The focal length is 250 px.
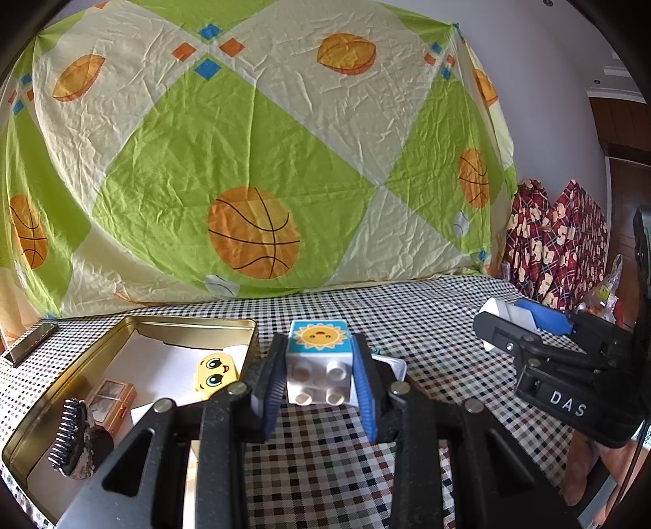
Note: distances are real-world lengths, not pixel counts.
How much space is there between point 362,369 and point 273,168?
0.37m

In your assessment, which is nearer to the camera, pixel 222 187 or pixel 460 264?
pixel 222 187

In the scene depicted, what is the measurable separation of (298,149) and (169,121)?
22.9 cm

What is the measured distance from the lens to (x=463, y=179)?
0.50 metres

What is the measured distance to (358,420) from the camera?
0.20 m

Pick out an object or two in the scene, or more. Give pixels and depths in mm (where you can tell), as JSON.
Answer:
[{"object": "checked counter", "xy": [427, 350], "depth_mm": 296}, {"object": "yellow face block", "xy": [216, 372], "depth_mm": 203}, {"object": "open gold tin", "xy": [49, 407]}]

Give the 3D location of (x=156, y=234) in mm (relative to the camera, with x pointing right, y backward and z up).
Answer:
(-269, -345, 73)

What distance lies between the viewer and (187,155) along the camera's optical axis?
320mm

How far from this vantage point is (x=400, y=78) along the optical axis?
1.282 ft

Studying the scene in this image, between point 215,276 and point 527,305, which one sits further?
point 215,276

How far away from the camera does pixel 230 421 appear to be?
0.198 ft

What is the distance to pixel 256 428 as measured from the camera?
6.5 centimetres

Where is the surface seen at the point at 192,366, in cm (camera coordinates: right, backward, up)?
(-14.8, -25.2, -10.4)

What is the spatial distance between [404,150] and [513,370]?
0.44 metres

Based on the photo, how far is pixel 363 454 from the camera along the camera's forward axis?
160mm

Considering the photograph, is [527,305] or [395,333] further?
[395,333]

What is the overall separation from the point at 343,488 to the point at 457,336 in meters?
0.28

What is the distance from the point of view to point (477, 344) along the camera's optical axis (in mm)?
296
